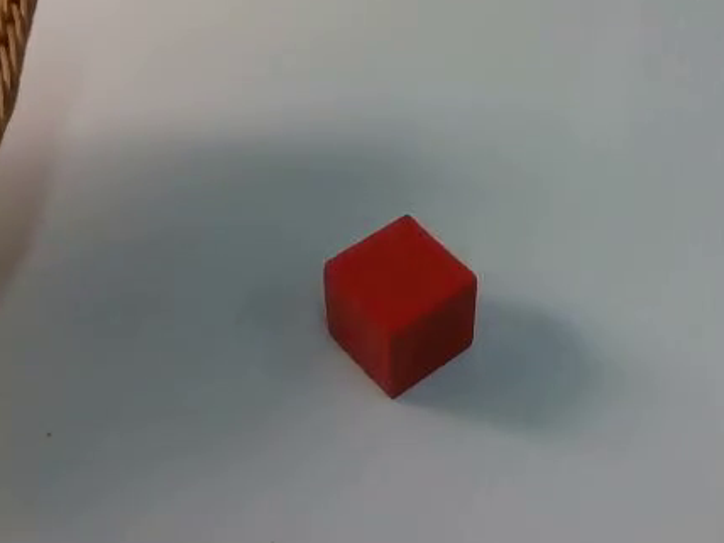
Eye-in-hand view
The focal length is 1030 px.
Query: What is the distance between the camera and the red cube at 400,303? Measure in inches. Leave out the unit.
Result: 17.4
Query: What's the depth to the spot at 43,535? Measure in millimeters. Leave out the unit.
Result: 433
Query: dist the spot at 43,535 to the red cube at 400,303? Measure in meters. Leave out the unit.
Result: 0.174
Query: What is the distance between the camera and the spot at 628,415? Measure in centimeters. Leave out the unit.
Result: 45.9
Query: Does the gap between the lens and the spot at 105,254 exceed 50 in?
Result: no
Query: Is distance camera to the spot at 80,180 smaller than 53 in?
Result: yes
